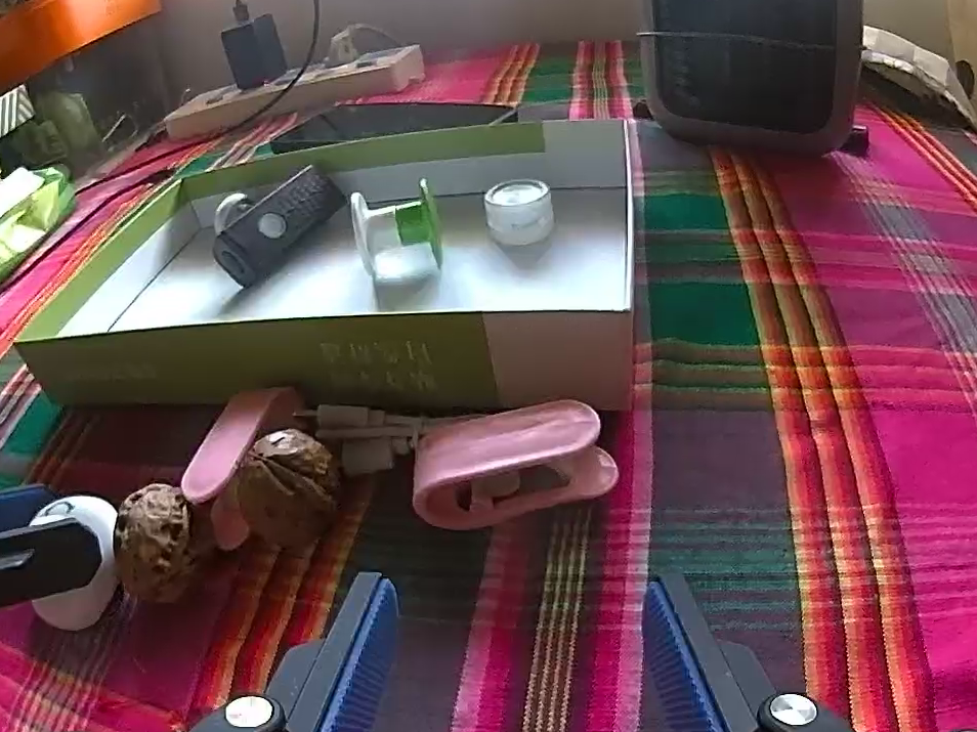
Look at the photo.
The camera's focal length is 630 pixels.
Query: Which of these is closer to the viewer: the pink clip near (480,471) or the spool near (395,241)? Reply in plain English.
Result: Of the two, the pink clip near (480,471) and the spool near (395,241), the one nearest the camera is the pink clip.
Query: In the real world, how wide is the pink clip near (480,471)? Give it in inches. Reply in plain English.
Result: Measured across, the pink clip near (480,471) comes to 1.0 in.
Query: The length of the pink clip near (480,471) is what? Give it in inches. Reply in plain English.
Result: At full length, the pink clip near (480,471) measures close to 1.7 in.
